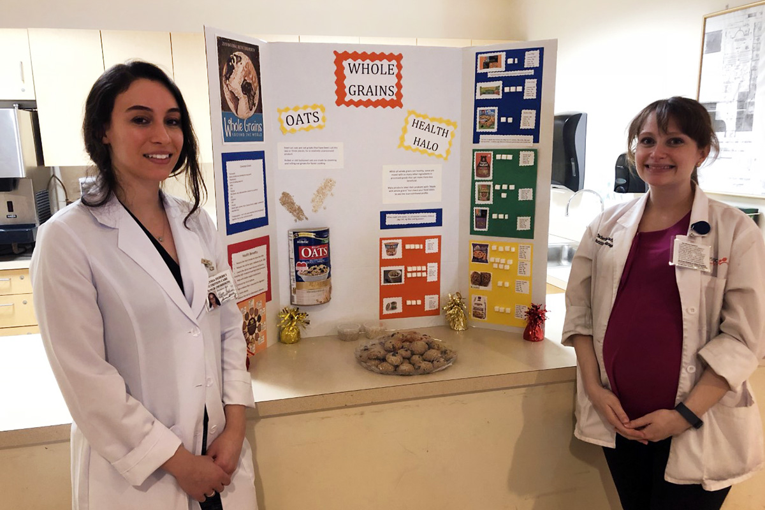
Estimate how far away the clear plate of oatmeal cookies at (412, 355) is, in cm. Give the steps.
Edge pixels: (355, 353), (456, 353)
Actual span ≈ 30.4 cm
Span in the image = 456 − 355 = 101 px
Focal length ≈ 540 px
Distance from the camera = focal length × actual span ÷ span in the image = 540 × 30.4 ÷ 101 = 162.5 cm
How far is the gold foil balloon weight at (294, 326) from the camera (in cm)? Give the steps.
Edge pixels: (292, 306), (292, 344)
Actual span ≈ 12.7 cm
Span in the image = 344 − 306 = 38 px
Distance from the camera = focal length × actual span ÷ span in the image = 540 × 12.7 ÷ 38 = 180.5 cm
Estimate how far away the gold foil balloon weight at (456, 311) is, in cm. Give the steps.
Edge pixels: (450, 293), (460, 331)
Actual span ≈ 14.1 cm
Span in the image = √((460 − 450)² + (331 − 293)²) = 39 px
Distance from the camera = focal length × actual span ÷ span in the image = 540 × 14.1 ÷ 39 = 195.2 cm
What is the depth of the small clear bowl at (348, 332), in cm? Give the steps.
Edge pixels: (336, 331), (361, 331)
Actual span ≈ 8.5 cm
Span in the image = 361 − 336 = 25 px
Distance from the camera = focal length × actual span ÷ span in the image = 540 × 8.5 ÷ 25 = 183.6 cm
